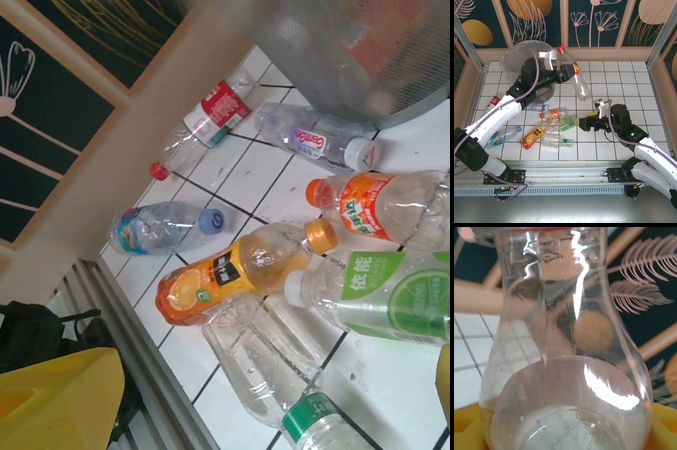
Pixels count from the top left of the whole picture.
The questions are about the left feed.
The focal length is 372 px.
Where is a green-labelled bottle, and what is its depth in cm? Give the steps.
Pixel: (411, 300)
Endpoints: (394, 340), (401, 252)
Span in the image = √((401 − 394)² + (340 − 252)²) = 88 px
Real span ≈ 6.0 cm
Depth = focal length × real span / span in the image = 372 × 6.0 / 88 = 25.4 cm
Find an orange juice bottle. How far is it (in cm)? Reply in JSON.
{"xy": [224, 277], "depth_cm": 35.2}
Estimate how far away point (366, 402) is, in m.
0.273
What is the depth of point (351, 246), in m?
0.348
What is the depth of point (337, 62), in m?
0.332
